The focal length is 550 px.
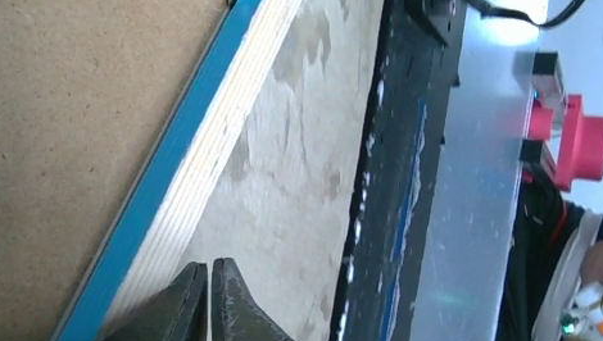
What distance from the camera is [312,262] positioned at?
23.5 cm

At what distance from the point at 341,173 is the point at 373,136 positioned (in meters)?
0.034

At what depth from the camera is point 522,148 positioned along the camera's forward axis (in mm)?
733

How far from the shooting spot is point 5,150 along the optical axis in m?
0.098

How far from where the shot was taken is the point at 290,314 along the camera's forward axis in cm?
22.3

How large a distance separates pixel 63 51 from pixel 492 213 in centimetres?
55.8

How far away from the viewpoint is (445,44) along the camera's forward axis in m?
0.343

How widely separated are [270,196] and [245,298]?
8.4cm

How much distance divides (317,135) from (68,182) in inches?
4.94

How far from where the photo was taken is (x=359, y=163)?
0.270m

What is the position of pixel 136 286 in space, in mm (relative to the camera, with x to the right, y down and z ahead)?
(-39, 28, 128)

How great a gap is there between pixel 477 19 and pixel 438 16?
0.121 metres

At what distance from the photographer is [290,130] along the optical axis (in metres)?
0.203

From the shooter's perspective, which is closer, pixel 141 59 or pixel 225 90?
pixel 141 59

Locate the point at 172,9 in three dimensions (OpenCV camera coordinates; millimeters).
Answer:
(-32, -40, 136)

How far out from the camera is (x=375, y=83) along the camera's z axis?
27.4cm

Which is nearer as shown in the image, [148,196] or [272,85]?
[148,196]

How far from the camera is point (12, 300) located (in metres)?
0.103

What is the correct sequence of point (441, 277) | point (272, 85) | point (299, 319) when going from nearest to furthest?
1. point (272, 85)
2. point (299, 319)
3. point (441, 277)

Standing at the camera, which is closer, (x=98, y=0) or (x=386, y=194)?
(x=98, y=0)

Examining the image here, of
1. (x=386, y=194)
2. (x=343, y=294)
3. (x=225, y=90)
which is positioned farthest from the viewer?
(x=386, y=194)

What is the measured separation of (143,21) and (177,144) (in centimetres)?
3.2

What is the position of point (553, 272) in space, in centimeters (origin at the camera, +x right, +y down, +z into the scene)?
(46.2, 18.9, 107.3)
